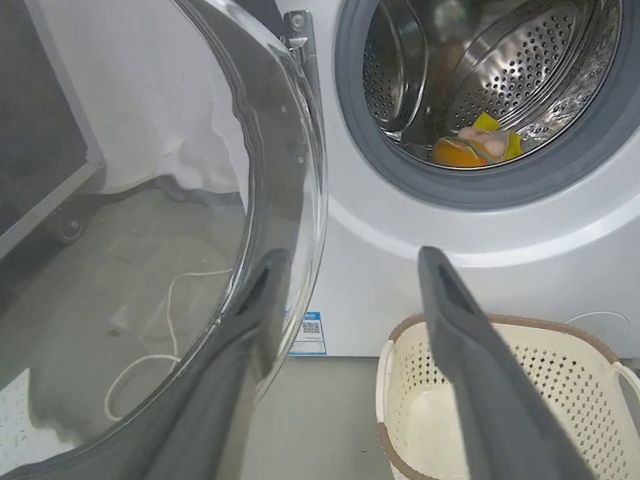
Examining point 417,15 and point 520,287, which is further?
point 417,15

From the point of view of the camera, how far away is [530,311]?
1.819ft

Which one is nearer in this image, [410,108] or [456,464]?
[456,464]

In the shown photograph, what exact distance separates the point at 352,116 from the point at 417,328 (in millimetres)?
318

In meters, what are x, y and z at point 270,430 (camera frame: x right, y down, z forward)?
(-0.077, 0.301, 0.630)

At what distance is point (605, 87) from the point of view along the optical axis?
415 millimetres

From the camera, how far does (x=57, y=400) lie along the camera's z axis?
2.396 feet

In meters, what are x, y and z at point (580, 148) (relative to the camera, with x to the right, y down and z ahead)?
(0.306, -0.107, 0.428)

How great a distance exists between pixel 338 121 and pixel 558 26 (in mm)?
506

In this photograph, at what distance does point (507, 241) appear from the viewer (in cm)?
50.3

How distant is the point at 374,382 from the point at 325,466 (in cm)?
15.2

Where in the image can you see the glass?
[284,160]

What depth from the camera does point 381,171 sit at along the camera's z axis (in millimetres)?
476

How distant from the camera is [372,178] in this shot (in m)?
0.48

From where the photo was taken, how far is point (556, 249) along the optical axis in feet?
1.60

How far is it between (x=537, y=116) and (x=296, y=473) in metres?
0.70

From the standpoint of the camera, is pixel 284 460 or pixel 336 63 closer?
pixel 336 63

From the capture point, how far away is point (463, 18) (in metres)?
0.68
